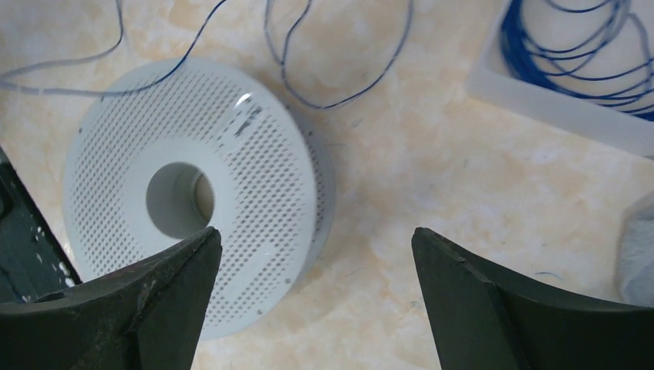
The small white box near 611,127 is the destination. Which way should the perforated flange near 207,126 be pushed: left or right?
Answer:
right
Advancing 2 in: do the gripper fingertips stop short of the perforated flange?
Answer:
yes
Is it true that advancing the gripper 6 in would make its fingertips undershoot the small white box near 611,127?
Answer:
no
